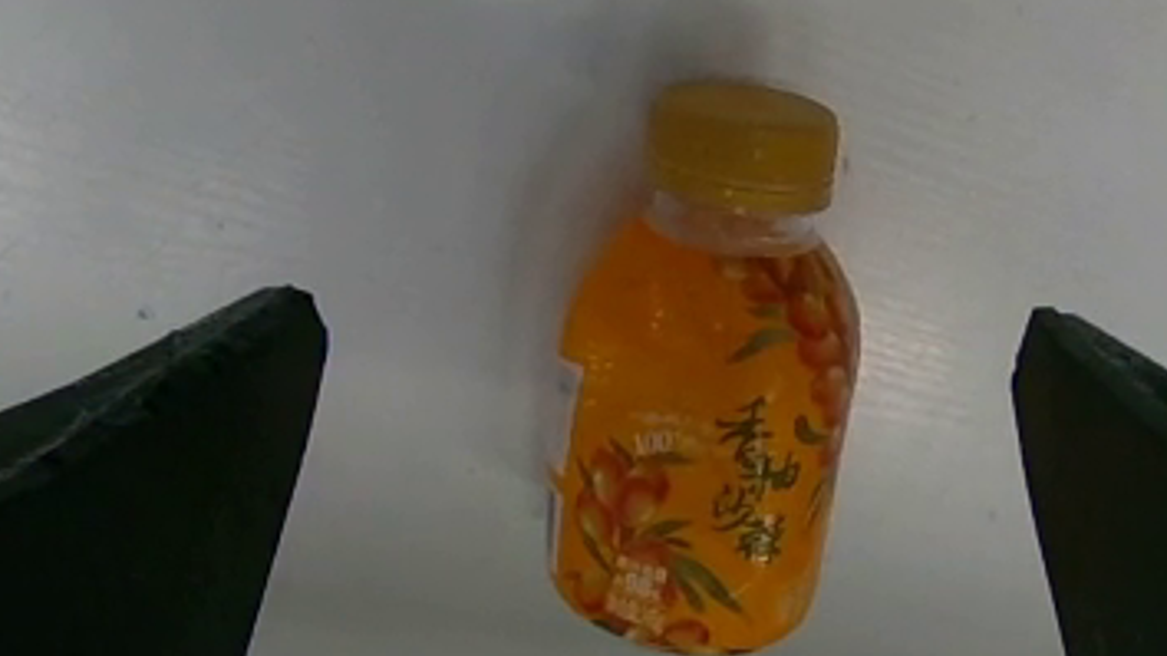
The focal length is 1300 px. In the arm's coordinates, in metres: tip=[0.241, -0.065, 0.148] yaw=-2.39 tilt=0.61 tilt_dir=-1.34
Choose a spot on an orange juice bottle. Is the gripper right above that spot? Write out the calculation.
Orange juice bottle: at (710, 331)
Spot straight below the gripper: (474, 36)
Gap right in the picture ≈ 0.036 m
Gap up in the picture ≈ -0.052 m
Picture right, in the arm's axes = (cos(yaw), sin(yaw)) = (cos(-2.39), sin(-2.39)) = (-0.731, -0.683)
Picture up, in the arm's axes = (-sin(yaw), cos(yaw)) = (0.683, -0.731)
Move = gap right × picture right + gap up × picture up = 0.036 × (-0.731, -0.683) + (-0.052) × (0.683, -0.731) = (-0.062, 0.013) m
Goal = tip + move = (0.241, -0.065) + (-0.062, 0.013) = (0.179, -0.052) m
Distance to move = √((-0.062)² + 0.013²) = 0.063 m
Lined up (within 0.02 m)? 0.063 ≥ 0.02, so no
